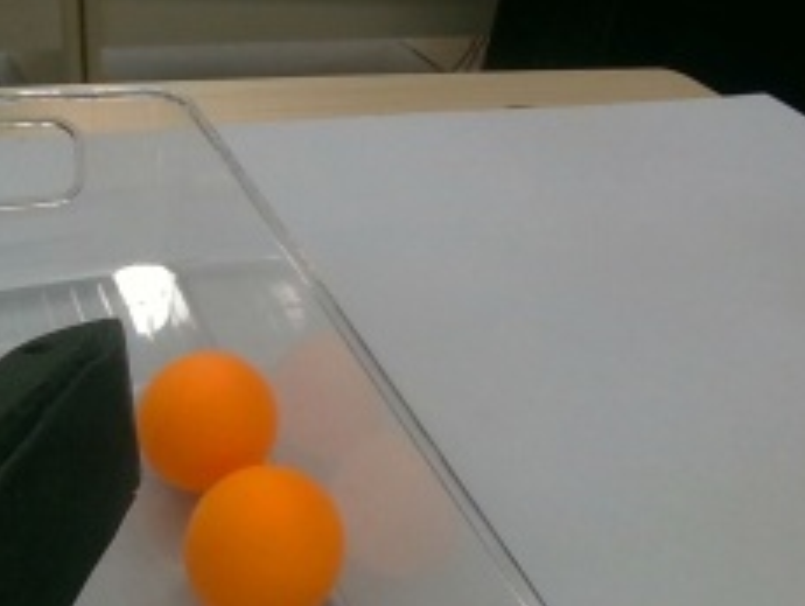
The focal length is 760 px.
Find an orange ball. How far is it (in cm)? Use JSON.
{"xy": [264, 534], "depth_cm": 18.3}
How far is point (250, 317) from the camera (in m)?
0.300
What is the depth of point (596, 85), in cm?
65.1
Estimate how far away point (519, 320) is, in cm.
33.5
